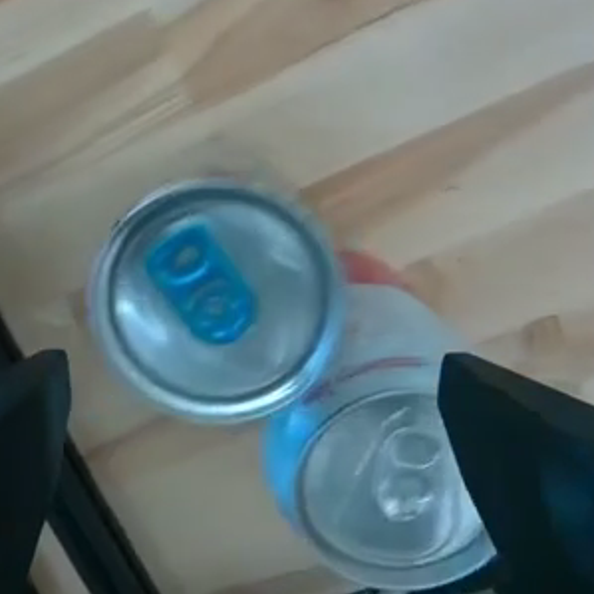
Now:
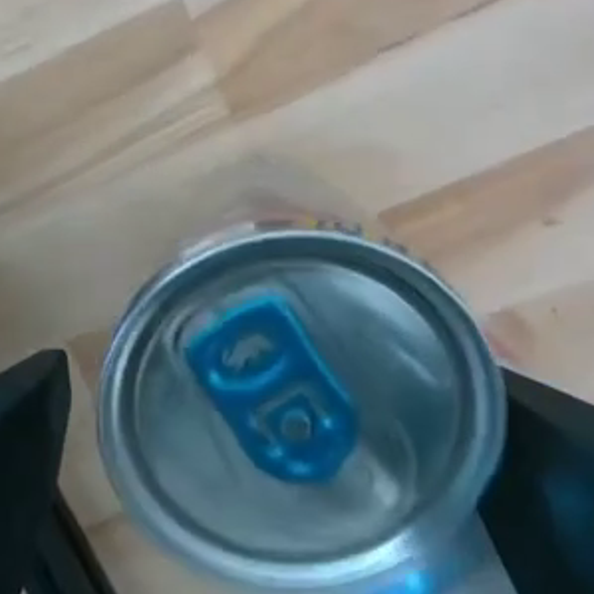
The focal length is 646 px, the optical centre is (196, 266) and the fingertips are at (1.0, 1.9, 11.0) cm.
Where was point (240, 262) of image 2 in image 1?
[177, 203]
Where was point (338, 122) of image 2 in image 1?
[281, 109]
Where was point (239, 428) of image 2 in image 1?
[180, 308]
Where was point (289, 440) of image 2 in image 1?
[211, 316]
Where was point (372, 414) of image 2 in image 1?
[258, 300]
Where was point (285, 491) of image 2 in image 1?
[208, 355]
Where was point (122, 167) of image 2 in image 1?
[106, 150]
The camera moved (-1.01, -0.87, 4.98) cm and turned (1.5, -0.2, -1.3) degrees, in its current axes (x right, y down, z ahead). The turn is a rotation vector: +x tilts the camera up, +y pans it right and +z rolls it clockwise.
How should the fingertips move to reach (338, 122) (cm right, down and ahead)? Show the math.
In image 1: (281, 109)
Lens distortion: small
With the camera's turn undone = (281, 109) rotated by (-1.5, 0.2, 1.3) degrees = (286, 129)
Parallax in x = 286 - 338 = -52 px
Pixels from centre = 286 - 196 = 90 px
Depth = (focal length · move right - pixels from centre · move ahead) / parallax = (646 · (-1.01) - 90 · 4.98) / (-52) = (-652.46 - 448.2) / (-52) = -1100.66 / (-52) = 21.2 cm
Right of the camera = (x - centre x) · depth / focal length = (338 - 196) · 21.2 / 646 = 4.7 cm
Down from the camera = (y - centre y) · depth / focal length = (122 - 266) · 21.2 / 646 = -4.7 cm
Offset = (right, down, depth) - fingertips = (4.7, -4.7, 21.2) - (1.0, 1.9, 11.0) = (3.7, -6.6, 10.2) cm
Between the fingers? no
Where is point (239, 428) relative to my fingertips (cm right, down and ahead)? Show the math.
In image 1: (180, 308)
Lens distortion: small
With the camera's turn undone = (180, 308) rotated by (-1.5, 0.2, 1.3) degrees = (181, 325)
Parallax in y = 325 - 428 = -103 px
Pixels from centre = 325 - 266 = 59 px
Depth = (focal length · move down - pixels from centre · move ahead) / parallax = (646 · (-0.87) - 59 · 4.98) / (-103) = (-562.02 - 293.82) / (-103) = -855.84 / (-103) = 8.3 cm
Right of the camera = (x - centre x) · depth / focal length = (239 - 196) · 8.3 / 646 = 0.6 cm
Down from the camera = (y - centre y) · depth / focal length = (428 - 266) · 8.3 / 646 = 2.1 cm
Offset = (right, down, depth) - fingertips = (0.6, 2.1, 8.3) - (1.0, 1.9, 11.0) = (-0.4, 0.2, -2.7) cm
Between the fingers? maybe
